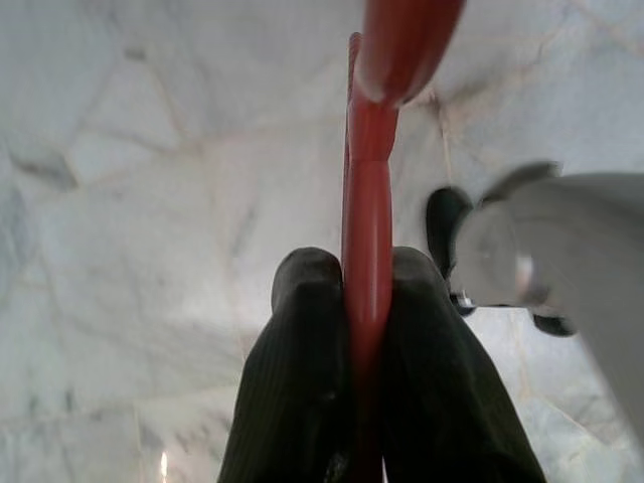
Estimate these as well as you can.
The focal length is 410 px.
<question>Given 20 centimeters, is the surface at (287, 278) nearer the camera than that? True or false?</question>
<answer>true</answer>
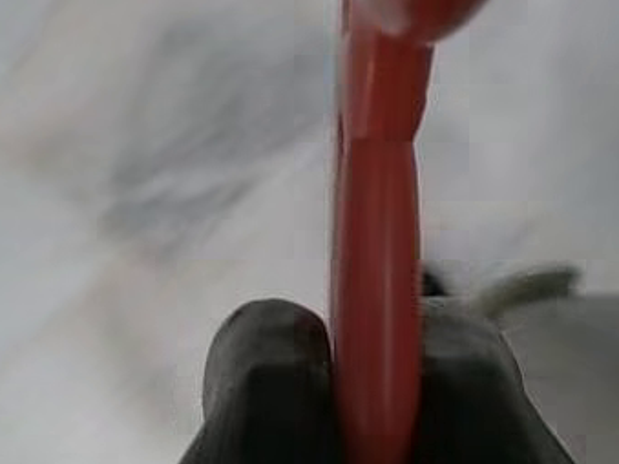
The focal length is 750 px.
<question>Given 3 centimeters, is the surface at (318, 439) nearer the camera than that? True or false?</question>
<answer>false</answer>
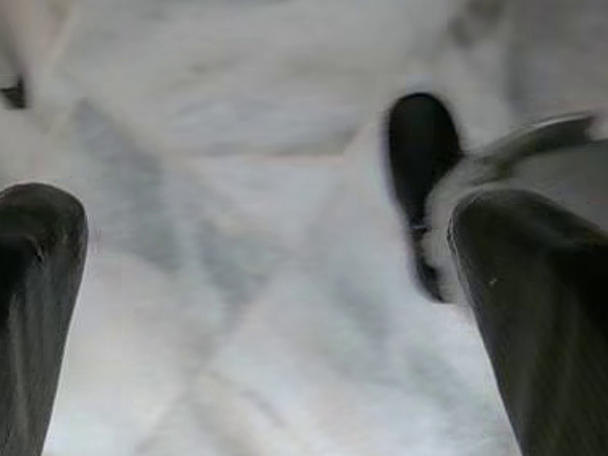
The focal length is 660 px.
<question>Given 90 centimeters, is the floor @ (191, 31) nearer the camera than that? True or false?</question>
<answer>true</answer>
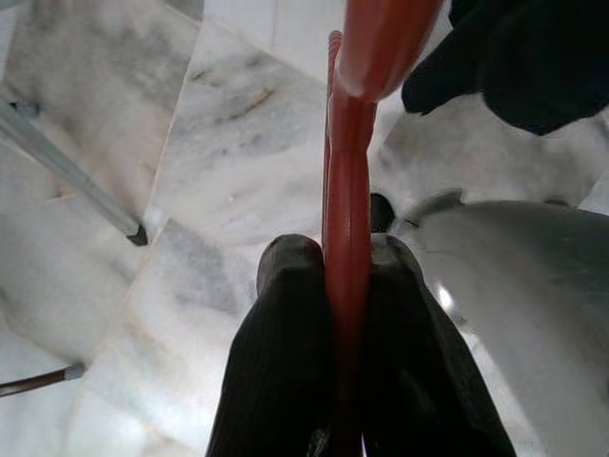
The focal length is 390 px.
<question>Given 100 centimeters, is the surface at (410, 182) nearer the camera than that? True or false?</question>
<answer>true</answer>
